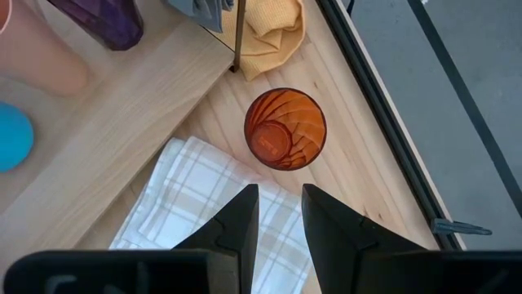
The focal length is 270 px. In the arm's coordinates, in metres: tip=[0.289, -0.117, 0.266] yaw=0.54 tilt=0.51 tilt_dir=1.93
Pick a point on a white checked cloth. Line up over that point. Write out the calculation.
White checked cloth: pixel (198, 178)
Spot straight below the gripper: (249, 189)
Error right in the image ≈ -0.067 m
Error up in the image ≈ 0.015 m
Image right, in the arm's axes = (cos(yaw), sin(yaw)) = (cos(0.54), sin(0.54)) = (0.858, 0.514)
Image up, in the arm's axes = (-sin(yaw), cos(yaw)) = (-0.514, 0.858)
Move = error right * image right + error up * image up = -0.067 * (0.858, 0.514) + 0.015 * (-0.514, 0.858) = (-0.065, -0.022) m
Goal = tip + move = (0.289, -0.117) + (-0.065, -0.022) = (0.224, -0.139) m
Distance to move = sqrt((-0.065)^2 + (-0.022)^2) = 0.069 m
Lined up to begin with (within 0.02 m)? 0.069 >= 0.02, so no
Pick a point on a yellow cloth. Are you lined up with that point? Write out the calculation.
Yellow cloth: pixel (274, 16)
Spot straight below the gripper: (249, 189)
Error right in the image ≈ 0.034 m
Error up in the image ≈ 0.245 m
Image right, in the arm's axes = (cos(yaw), sin(yaw)) = (cos(0.54), sin(0.54)) = (0.858, 0.514)
Image up, in the arm's axes = (-sin(yaw), cos(yaw)) = (-0.514, 0.858)
Move = error right * image right + error up * image up = 0.034 * (0.858, 0.514) + 0.245 * (-0.514, 0.858) = (-0.097, 0.228) m
Goal = tip + move = (0.289, -0.117) + (-0.097, 0.228) = (0.192, 0.111) m
Distance to move = sqrt((-0.097)^2 + 0.228^2) = 0.248 m
Lined up (within 0.02 m)? 0.248 >= 0.02, so no
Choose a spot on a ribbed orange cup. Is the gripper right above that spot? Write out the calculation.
Ribbed orange cup: pixel (285, 122)
Spot straight below the gripper: (249, 189)
Error right in the image ≈ 0.053 m
Error up in the image ≈ 0.094 m
Image right, in the arm's axes = (cos(yaw), sin(yaw)) = (cos(0.54), sin(0.54)) = (0.858, 0.514)
Image up, in the arm's axes = (-sin(yaw), cos(yaw)) = (-0.514, 0.858)
Move = error right * image right + error up * image up = 0.053 * (0.858, 0.514) + 0.094 * (-0.514, 0.858) = (-0.003, 0.108) m
Goal = tip + move = (0.289, -0.117) + (-0.003, 0.108) = (0.286, -0.009) m
Distance to move = sqrt((-0.003)^2 + 0.108^2) = 0.108 m
Lined up (within 0.02 m)? 0.108 >= 0.02, so no
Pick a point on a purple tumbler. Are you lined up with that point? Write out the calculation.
Purple tumbler: pixel (108, 17)
Spot straight below the gripper: (249, 189)
Error right in the image ≈ -0.153 m
Error up in the image ≈ 0.177 m
Image right, in the arm's axes = (cos(yaw), sin(yaw)) = (cos(0.54), sin(0.54)) = (0.858, 0.514)
Image up, in the arm's axes = (-sin(yaw), cos(yaw)) = (-0.514, 0.858)
Move = error right * image right + error up * image up = -0.153 * (0.858, 0.514) + 0.177 * (-0.514, 0.858) = (-0.222, 0.073) m
Goal = tip + move = (0.289, -0.117) + (-0.222, 0.073) = (0.067, -0.044) m
Distance to move = sqrt((-0.222)^2 + 0.073^2) = 0.234 m
Lined up (within 0.02 m)? 0.234 >= 0.02, so no
